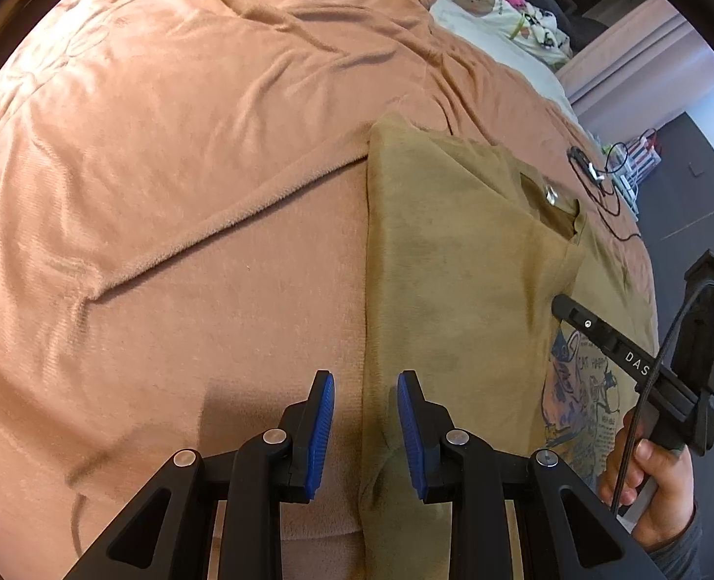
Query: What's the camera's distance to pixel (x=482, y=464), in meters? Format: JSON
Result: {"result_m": 0.060}
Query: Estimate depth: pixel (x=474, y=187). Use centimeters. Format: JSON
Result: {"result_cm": 21.4}
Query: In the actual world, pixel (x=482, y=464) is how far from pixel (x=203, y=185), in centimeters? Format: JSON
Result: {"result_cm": 17.4}
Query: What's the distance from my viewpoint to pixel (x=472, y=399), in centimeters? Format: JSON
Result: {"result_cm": 15.5}
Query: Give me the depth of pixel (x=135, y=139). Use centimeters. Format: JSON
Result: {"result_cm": 13.1}
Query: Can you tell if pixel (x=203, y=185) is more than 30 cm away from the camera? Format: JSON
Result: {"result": false}
